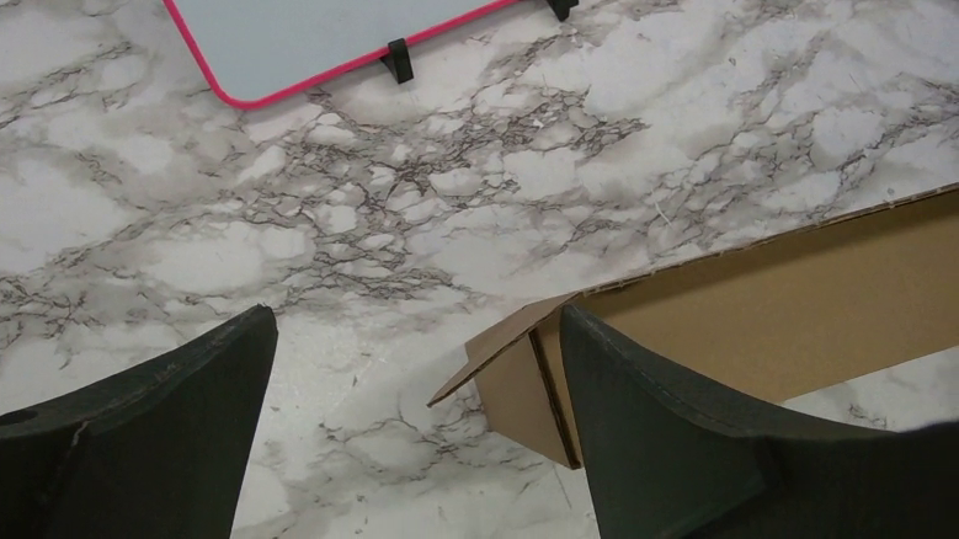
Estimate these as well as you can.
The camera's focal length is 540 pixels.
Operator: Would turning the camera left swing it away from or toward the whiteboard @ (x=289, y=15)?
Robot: Toward
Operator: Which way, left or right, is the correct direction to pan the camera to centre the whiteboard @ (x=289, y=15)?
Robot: Left
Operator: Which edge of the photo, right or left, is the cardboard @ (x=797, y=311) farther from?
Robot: Left
